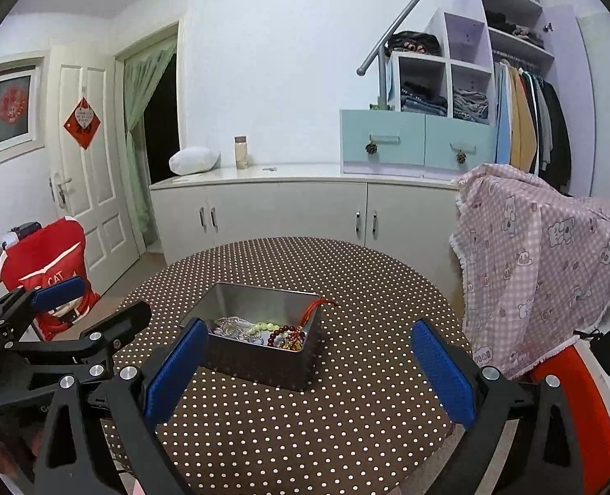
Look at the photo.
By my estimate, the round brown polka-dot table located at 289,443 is 18.3 cm from the camera.
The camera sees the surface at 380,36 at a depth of 101.1 cm.
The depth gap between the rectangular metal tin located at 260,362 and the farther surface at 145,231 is 195.2 cm.
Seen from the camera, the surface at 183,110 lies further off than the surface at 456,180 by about 53.0 cm.
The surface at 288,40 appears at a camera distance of 112.2 cm.
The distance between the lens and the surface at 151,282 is 43.8 cm.
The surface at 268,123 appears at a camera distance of 137.5 cm.
